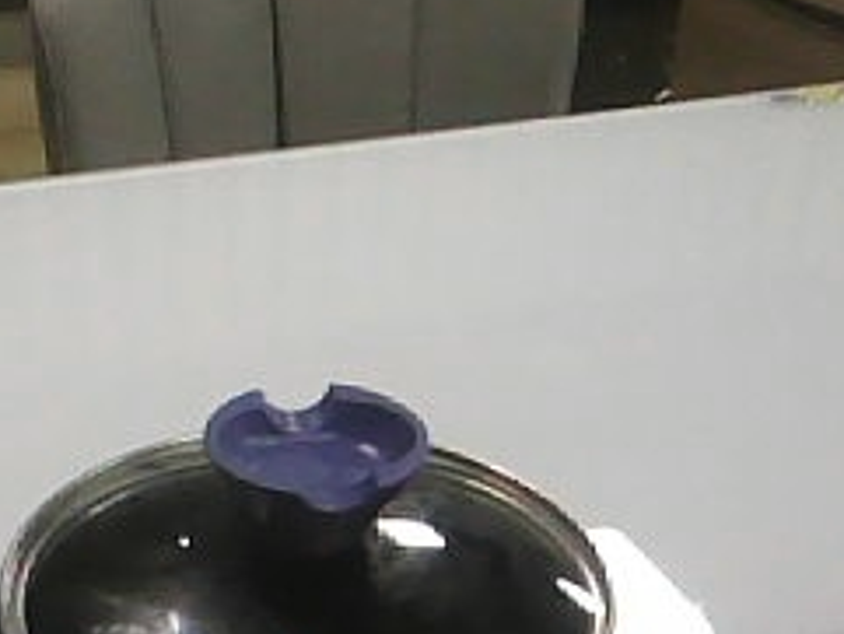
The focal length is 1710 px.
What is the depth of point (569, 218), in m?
0.95
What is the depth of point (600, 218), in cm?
95.4
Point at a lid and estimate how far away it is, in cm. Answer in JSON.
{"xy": [295, 600], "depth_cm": 46.1}
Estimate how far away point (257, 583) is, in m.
0.47
